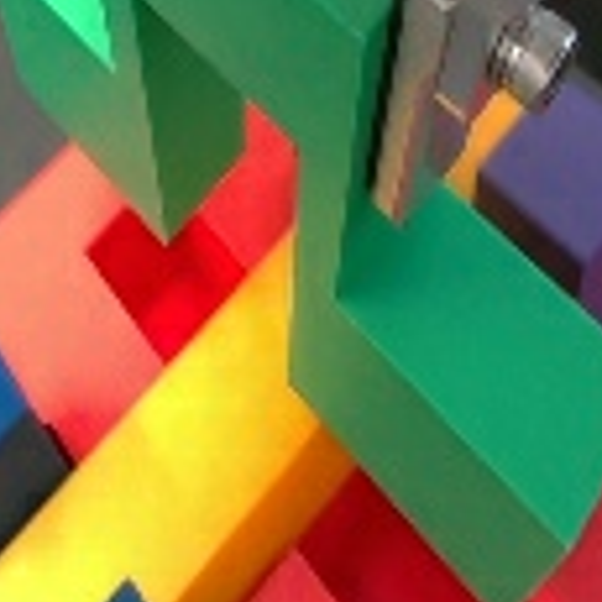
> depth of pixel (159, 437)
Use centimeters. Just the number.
20.5
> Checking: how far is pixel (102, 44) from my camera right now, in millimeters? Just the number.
180
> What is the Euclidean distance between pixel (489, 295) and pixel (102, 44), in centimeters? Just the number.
9.3
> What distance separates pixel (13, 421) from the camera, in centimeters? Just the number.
18.2
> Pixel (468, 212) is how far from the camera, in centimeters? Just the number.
16.9
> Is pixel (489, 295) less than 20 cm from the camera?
yes
